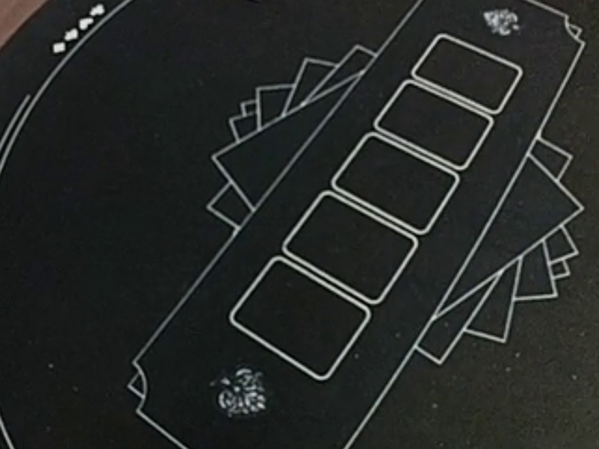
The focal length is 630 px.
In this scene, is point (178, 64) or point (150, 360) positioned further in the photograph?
point (178, 64)

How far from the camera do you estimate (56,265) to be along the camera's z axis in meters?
0.26

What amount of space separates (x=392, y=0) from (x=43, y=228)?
0.687 feet

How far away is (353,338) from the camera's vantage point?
0.23 m

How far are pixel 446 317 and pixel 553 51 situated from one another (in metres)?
0.15

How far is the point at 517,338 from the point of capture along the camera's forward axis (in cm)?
22.6

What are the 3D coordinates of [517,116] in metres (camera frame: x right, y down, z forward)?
(0.100, -0.049, 0.272)

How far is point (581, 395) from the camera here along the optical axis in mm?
212

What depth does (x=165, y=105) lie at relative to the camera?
296mm

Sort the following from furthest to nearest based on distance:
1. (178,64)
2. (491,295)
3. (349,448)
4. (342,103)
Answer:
(178,64)
(342,103)
(491,295)
(349,448)

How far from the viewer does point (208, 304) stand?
0.804ft

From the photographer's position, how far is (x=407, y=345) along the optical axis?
0.752 ft

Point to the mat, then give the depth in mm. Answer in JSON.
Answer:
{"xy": [68, 315], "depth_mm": 249}

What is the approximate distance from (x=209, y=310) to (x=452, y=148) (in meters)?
0.12

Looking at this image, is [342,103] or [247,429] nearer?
[247,429]

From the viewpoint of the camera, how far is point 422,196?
258mm

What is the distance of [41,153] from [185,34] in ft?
0.32

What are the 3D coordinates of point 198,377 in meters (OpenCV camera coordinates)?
(-0.038, 0.058, 0.231)
